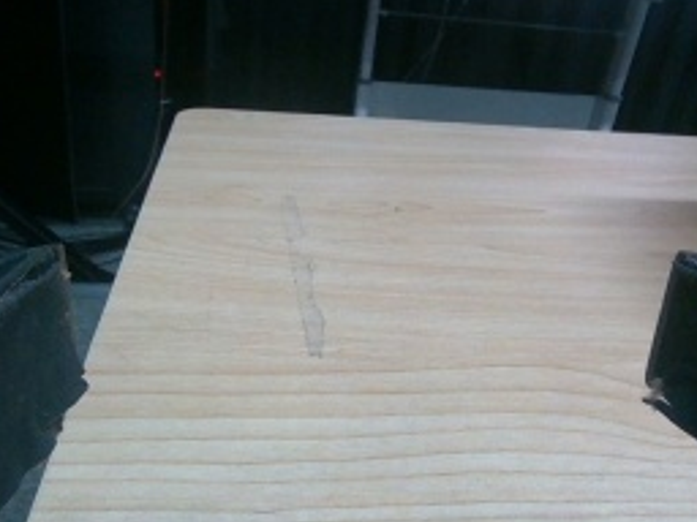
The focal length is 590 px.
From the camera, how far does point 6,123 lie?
4.034 feet

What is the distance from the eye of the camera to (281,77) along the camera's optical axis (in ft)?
4.502

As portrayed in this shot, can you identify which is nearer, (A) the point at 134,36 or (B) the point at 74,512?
(B) the point at 74,512

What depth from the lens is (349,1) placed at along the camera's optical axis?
4.314 ft

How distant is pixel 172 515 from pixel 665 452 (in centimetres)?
15.6

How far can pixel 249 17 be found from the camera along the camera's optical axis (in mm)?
1291

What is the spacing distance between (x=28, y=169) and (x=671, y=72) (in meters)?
1.602

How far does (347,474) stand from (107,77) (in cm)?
126.9

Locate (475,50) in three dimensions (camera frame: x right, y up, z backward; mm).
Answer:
(297, 499, -1409)

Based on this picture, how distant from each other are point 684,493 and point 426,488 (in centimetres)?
8.0

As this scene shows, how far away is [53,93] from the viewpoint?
1.211 m

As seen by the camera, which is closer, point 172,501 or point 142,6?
point 172,501

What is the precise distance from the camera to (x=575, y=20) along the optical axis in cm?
140.8

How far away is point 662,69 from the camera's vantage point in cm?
155.0

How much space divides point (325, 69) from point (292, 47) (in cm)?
9.1

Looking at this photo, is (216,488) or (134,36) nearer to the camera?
(216,488)

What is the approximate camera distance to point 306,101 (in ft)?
4.635

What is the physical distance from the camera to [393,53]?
1.369 metres

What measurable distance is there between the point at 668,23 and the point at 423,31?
0.635 metres

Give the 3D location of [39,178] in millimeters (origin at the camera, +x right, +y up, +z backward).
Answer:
(-712, 191, -1310)

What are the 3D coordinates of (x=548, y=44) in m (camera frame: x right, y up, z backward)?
(0.476, 0.519, -1.436)
